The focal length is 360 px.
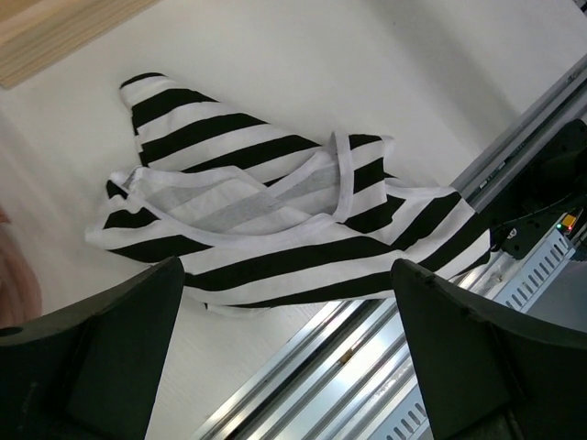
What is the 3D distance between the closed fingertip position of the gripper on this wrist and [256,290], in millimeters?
162

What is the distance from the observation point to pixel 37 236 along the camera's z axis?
0.328m

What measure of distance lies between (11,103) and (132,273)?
201 millimetres

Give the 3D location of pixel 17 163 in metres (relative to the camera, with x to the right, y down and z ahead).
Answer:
(-0.261, -0.056, 0.333)

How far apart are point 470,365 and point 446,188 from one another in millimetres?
298

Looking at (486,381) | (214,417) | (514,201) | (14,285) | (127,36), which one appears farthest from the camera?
(514,201)

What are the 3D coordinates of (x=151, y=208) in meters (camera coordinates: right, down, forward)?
(-0.125, -0.013, 0.311)

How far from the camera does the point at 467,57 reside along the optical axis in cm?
43.7

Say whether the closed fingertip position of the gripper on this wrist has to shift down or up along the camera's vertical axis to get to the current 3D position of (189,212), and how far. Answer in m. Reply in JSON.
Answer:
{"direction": "up", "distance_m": 0.029}

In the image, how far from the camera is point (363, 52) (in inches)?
16.24

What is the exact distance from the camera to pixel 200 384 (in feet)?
1.104

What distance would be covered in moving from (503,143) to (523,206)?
0.081 metres

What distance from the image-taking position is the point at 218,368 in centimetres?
34.1

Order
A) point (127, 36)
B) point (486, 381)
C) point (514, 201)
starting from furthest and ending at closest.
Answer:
point (514, 201), point (127, 36), point (486, 381)

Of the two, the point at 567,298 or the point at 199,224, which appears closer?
the point at 199,224

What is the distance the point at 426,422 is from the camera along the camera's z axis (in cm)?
36.9

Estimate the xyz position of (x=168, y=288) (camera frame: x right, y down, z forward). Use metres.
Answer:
(-0.046, 0.024, 0.131)

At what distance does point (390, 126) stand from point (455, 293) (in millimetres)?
333

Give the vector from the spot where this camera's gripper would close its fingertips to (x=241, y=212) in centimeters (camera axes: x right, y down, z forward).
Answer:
(-4.3, -2.9, 15.3)

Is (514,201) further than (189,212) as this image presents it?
Yes

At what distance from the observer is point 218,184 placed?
301mm

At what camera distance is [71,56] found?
1.163 ft

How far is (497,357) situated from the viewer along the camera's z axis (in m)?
0.076

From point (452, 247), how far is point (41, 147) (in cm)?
39.6

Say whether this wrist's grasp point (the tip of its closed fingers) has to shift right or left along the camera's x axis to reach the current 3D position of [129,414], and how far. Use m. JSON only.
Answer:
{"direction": "left", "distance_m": 0.045}

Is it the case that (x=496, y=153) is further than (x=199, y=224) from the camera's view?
Yes

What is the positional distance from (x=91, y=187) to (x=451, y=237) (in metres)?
0.342
